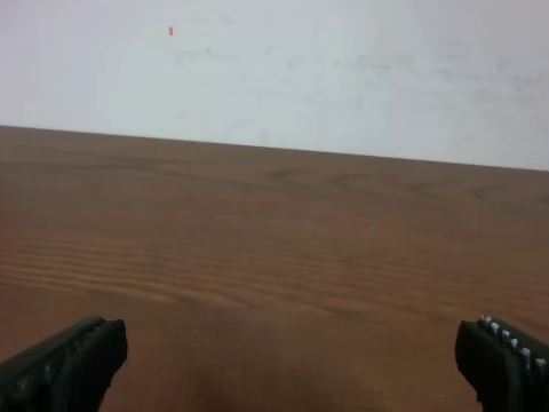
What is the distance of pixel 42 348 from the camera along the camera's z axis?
7.4 cm

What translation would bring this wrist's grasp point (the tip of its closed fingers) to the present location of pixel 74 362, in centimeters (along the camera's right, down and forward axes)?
(-4.3, -0.3, -2.1)

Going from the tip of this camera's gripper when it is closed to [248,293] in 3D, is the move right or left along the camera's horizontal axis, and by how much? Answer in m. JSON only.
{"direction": "left", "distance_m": 0.027}

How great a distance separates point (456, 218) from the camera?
1.507 ft

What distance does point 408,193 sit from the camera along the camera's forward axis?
0.507m

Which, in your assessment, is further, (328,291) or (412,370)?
(328,291)

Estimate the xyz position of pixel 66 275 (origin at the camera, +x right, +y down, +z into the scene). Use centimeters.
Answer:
(-18.7, 6.2, 34.3)

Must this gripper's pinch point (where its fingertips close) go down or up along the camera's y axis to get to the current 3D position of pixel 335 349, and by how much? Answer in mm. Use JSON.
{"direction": "down", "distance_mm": 78}

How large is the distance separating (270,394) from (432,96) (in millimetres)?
487

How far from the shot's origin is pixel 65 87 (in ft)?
1.953

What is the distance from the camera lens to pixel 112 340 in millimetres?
88

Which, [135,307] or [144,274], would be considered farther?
[144,274]

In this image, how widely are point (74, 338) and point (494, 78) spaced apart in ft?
2.042

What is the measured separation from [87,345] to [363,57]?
54.3 cm

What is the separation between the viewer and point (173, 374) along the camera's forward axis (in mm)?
264

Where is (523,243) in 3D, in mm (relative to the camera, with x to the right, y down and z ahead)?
(293, 44, 419)

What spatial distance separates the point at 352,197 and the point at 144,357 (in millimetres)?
317

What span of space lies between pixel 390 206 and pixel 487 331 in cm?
40.7

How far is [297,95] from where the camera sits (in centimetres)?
57.0

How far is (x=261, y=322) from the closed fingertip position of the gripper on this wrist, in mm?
221

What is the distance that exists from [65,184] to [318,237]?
32.5cm

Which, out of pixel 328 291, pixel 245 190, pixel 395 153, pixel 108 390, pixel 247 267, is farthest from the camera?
pixel 395 153

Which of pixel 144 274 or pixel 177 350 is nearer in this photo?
pixel 177 350

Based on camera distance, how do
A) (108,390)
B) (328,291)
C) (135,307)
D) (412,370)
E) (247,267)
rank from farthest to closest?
1. (247,267)
2. (328,291)
3. (135,307)
4. (412,370)
5. (108,390)

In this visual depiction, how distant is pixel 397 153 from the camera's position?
0.605 meters

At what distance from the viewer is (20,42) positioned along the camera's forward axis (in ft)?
1.862

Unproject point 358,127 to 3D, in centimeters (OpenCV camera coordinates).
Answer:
(13.5, -12.5, 58.7)
